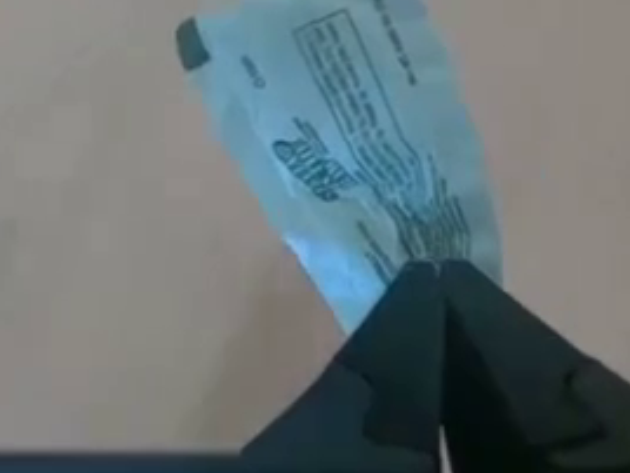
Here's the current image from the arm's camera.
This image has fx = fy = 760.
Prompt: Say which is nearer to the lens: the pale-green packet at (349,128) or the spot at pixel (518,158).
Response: pale-green packet at (349,128)

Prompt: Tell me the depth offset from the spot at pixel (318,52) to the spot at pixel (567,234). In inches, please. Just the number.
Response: 2

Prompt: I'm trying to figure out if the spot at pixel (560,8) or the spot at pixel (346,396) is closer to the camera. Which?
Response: spot at pixel (346,396)

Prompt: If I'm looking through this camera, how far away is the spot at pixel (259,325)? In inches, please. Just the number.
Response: 7

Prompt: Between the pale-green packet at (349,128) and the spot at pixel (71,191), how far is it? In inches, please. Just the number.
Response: 3

